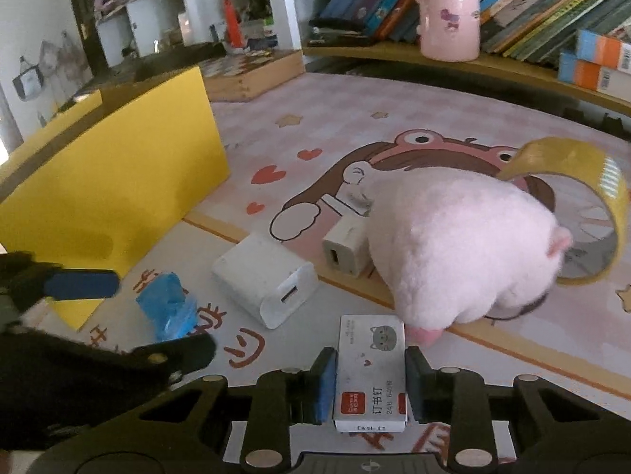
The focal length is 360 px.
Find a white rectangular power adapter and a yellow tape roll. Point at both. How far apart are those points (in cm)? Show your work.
White rectangular power adapter: at (260, 274), depth ≈ 19.6 cm
Yellow tape roll: at (554, 158), depth ≈ 17.1 cm
Gap across the image ≈ 17.6 cm
Depth gap = 19.6 − 17.1 = 2.5 cm
Straight-line distance = √(gap across the image² + depth gap²) = √(17.6² + 2.5²) = 17.8 cm
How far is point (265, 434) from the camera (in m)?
0.064
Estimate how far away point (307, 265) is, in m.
0.201
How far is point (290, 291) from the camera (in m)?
0.198
